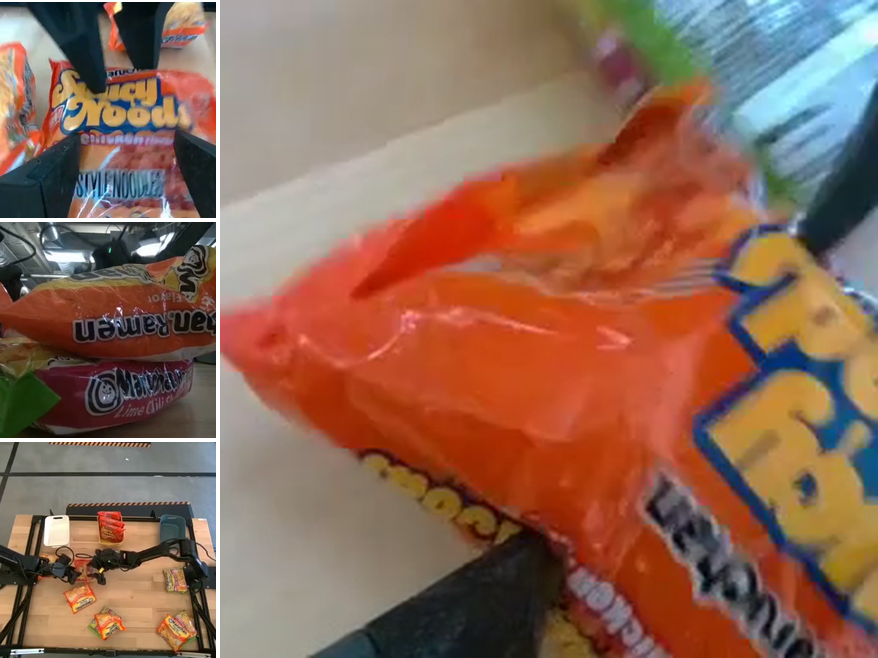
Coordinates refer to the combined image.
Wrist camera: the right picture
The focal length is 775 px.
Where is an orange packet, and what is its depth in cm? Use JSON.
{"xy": [655, 444], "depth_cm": 10.8}
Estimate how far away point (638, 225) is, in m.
0.130
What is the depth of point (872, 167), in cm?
13.8
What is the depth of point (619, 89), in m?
0.204
